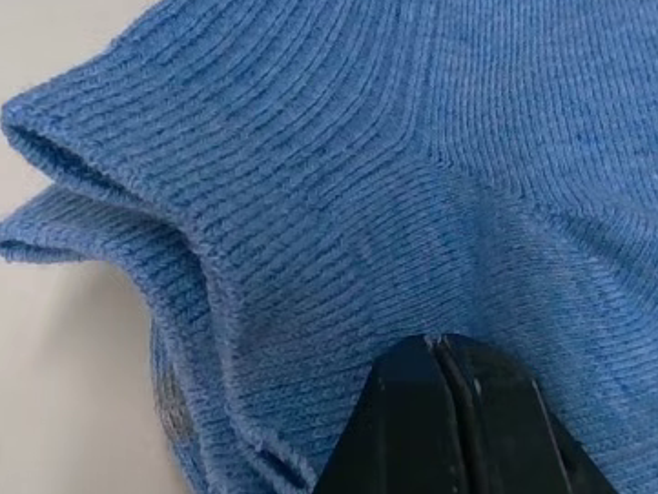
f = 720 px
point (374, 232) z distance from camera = 10 centimeters
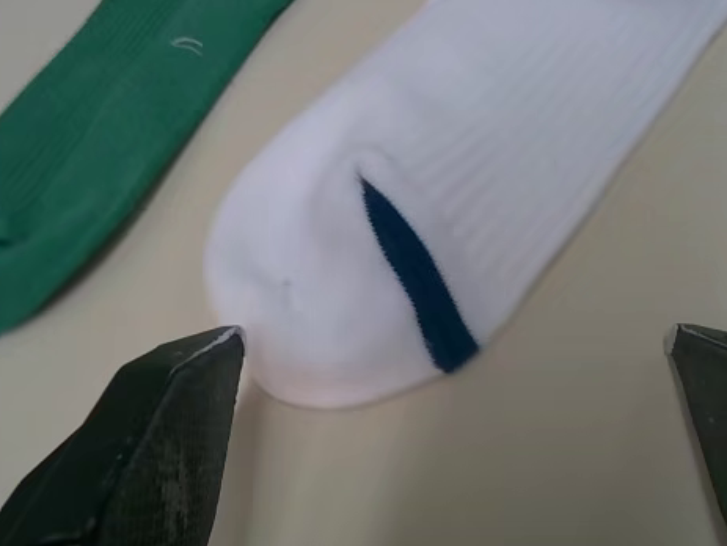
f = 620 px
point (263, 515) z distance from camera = 11 centimeters
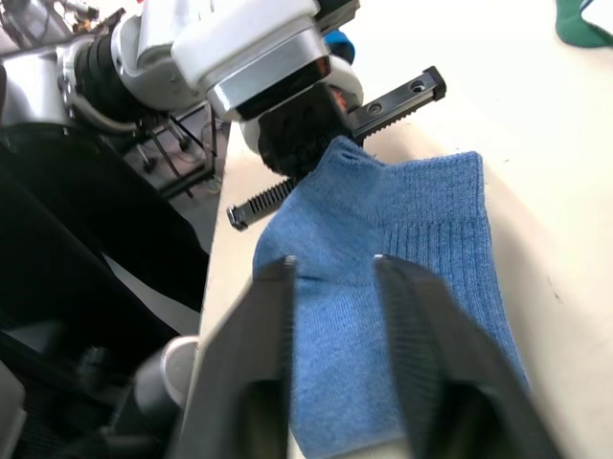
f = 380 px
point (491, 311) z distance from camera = 13 centimeters
